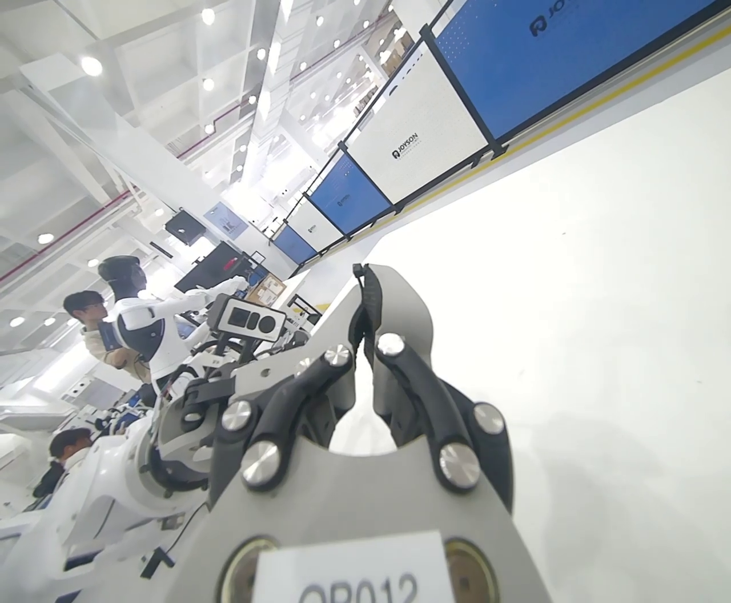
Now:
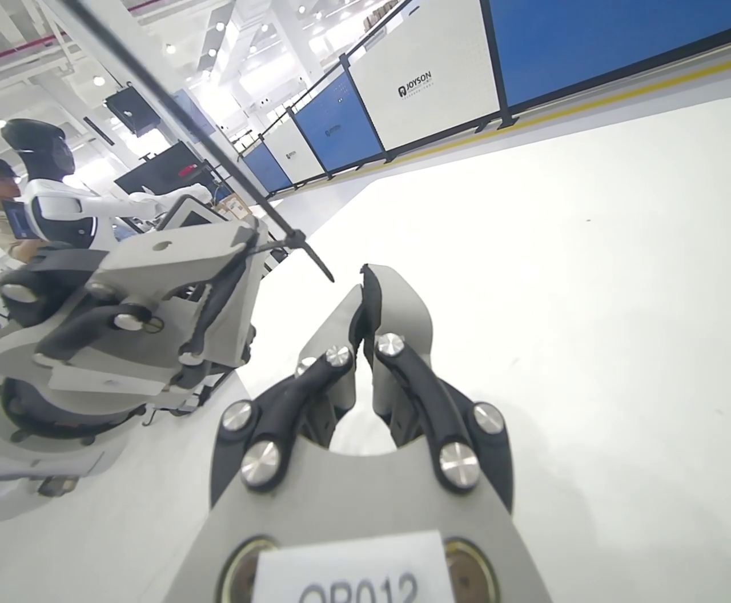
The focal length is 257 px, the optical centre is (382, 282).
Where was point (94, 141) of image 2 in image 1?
[157, 257]
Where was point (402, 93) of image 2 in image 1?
[396, 156]
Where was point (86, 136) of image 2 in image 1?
[151, 255]
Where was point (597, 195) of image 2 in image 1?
[572, 209]
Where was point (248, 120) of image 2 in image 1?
[273, 210]
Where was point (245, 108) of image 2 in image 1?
[270, 201]
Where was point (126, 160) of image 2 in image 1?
[182, 267]
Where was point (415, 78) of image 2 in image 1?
[404, 141]
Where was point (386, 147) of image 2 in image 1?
[393, 201]
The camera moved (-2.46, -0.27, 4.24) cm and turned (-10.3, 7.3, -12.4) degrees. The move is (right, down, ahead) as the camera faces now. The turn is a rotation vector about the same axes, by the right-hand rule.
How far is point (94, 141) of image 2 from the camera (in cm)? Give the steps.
In image 1: (157, 257)
Lens distortion: small
Corrected for the turn = (157, 257) rotated by (10.3, -7.3, 12.4) degrees = (94, 140)
Parallax in y = 140 - 141 = -1 px, too small to triangulate
Depth ~ 325.2 cm
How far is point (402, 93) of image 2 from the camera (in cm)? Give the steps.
In image 1: (396, 156)
Lens distortion: small
Corrected for the turn = (396, 156) rotated by (10.3, -7.3, 12.4) degrees = (398, 97)
Parallax in x = 398 - 402 = -4 px, too small to triangulate
Depth ~ 216.8 cm
